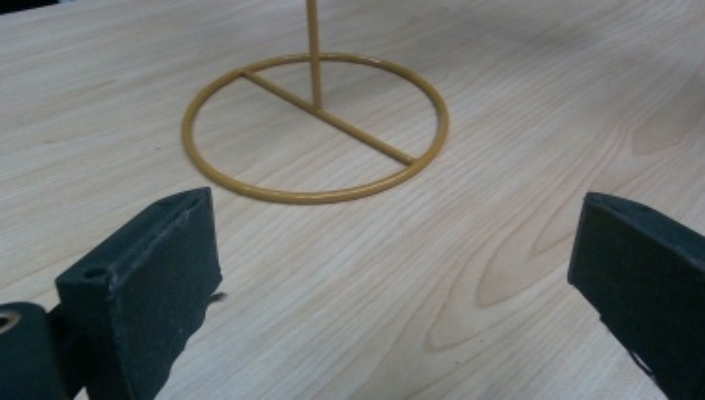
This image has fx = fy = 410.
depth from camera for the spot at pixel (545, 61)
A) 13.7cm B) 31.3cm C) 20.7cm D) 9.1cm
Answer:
B) 31.3cm
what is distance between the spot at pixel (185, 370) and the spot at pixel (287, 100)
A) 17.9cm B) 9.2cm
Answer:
A) 17.9cm
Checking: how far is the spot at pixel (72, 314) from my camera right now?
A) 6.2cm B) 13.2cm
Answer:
A) 6.2cm
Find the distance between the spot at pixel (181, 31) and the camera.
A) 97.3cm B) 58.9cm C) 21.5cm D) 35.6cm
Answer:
D) 35.6cm
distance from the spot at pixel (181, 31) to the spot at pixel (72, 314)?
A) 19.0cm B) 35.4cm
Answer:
B) 35.4cm
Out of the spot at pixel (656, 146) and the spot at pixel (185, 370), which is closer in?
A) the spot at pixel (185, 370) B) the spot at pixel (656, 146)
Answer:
A) the spot at pixel (185, 370)
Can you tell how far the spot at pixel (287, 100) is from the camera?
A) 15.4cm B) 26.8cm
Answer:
B) 26.8cm
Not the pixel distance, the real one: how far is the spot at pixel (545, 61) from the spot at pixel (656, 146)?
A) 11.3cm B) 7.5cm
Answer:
A) 11.3cm
